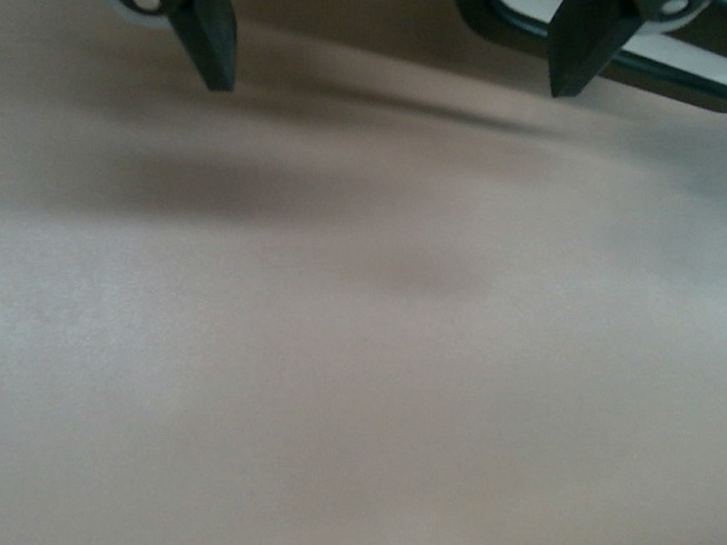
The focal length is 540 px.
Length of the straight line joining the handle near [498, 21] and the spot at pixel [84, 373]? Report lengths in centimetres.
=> approximately 24.3 centimetres
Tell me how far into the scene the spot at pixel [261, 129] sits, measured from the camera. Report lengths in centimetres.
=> approximately 29.5 centimetres
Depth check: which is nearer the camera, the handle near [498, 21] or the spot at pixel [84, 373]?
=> the handle near [498, 21]
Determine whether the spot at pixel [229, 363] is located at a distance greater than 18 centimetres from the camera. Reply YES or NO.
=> YES
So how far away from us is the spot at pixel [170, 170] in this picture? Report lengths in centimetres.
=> approximately 27.5 centimetres
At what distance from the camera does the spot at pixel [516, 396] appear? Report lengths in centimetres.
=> approximately 38.1 centimetres
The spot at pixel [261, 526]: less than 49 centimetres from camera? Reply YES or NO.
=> YES
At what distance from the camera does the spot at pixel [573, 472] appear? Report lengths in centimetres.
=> approximately 40.8 centimetres
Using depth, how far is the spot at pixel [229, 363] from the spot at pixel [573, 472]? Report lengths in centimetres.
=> approximately 28.0 centimetres
